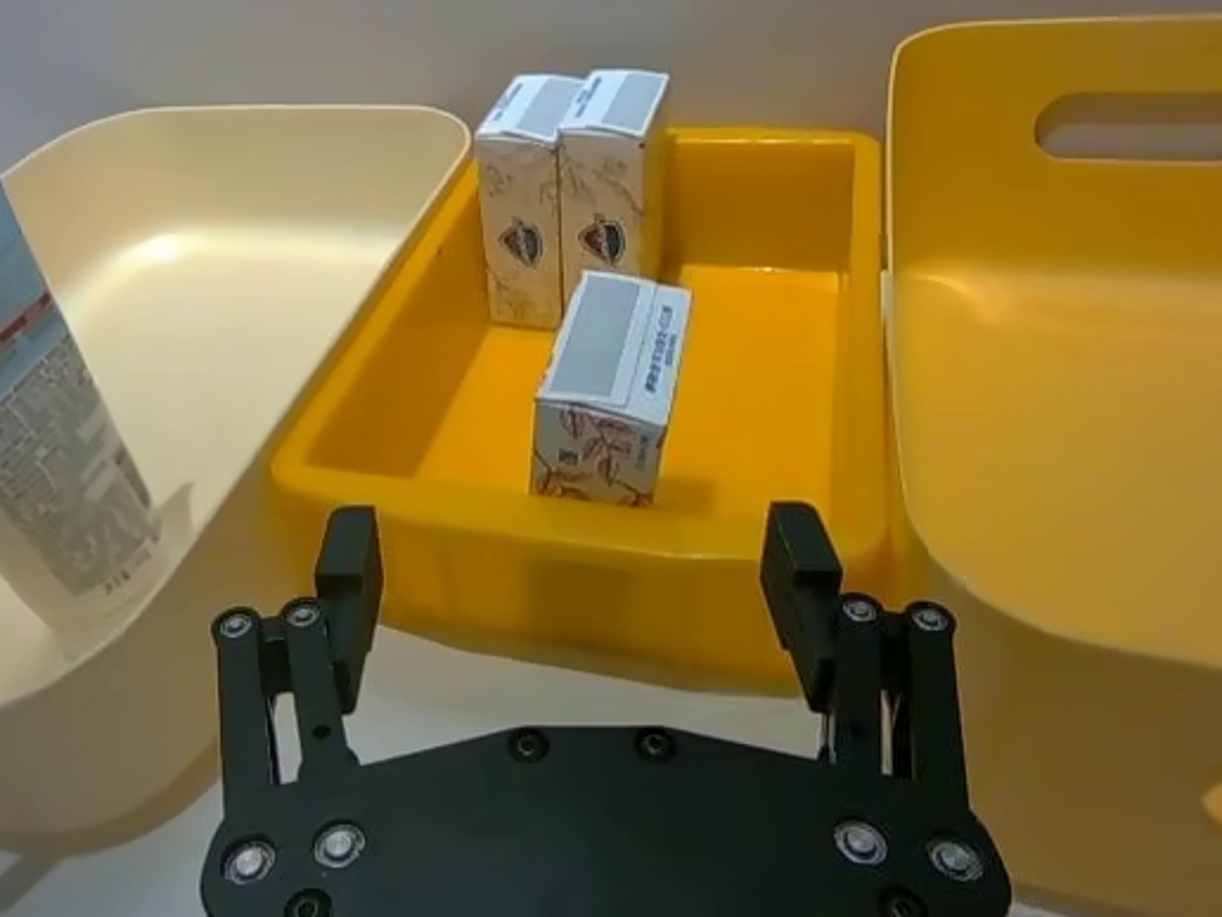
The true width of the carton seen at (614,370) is 34 millimetres.
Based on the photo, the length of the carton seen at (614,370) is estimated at 67 millimetres.
